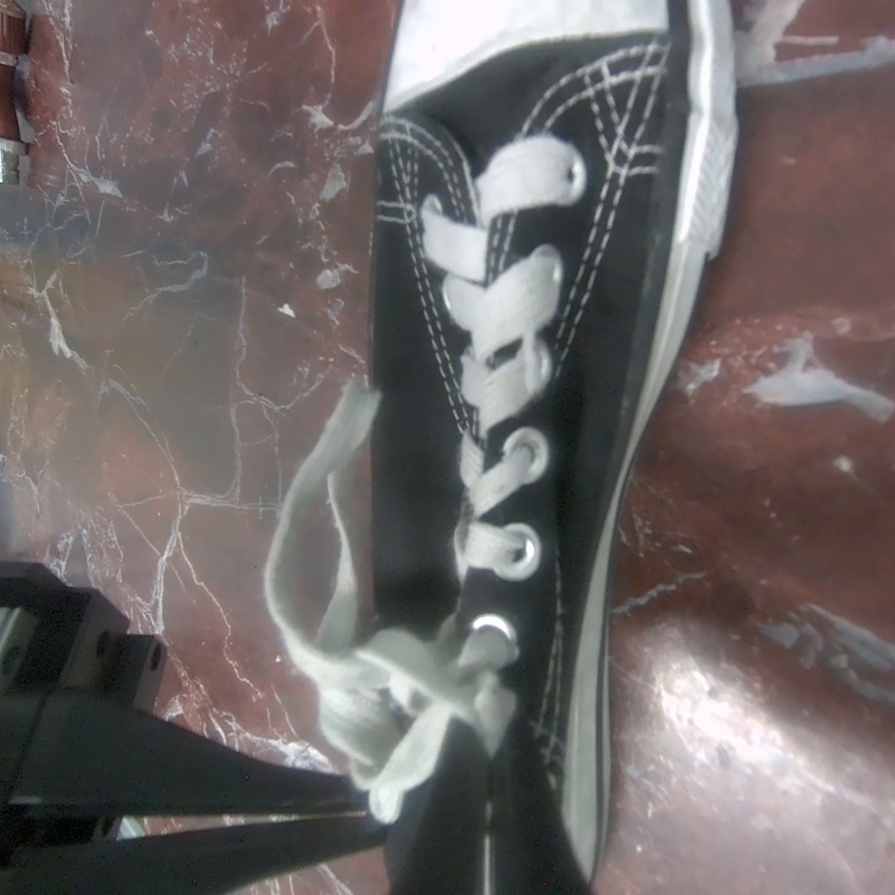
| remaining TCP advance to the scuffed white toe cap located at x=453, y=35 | 6 centimetres |
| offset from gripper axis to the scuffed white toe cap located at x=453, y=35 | 1 centimetre left / 11 centimetres up |
